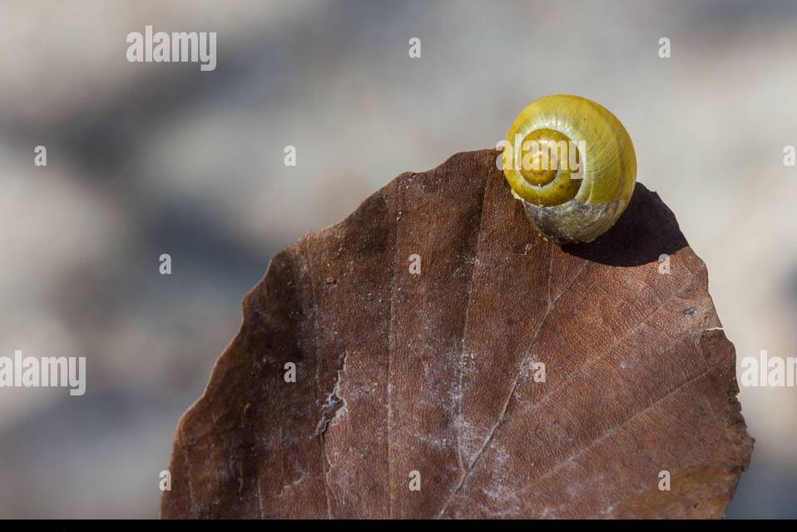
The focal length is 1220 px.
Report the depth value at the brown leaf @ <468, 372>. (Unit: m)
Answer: 0.134
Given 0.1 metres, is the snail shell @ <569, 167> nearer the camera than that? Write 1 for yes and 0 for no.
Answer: 0
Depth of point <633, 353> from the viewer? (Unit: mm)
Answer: 134
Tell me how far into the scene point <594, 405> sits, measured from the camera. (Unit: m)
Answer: 0.133
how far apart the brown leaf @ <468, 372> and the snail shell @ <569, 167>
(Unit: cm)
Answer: 2.6
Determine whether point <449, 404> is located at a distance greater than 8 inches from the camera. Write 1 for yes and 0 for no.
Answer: 0
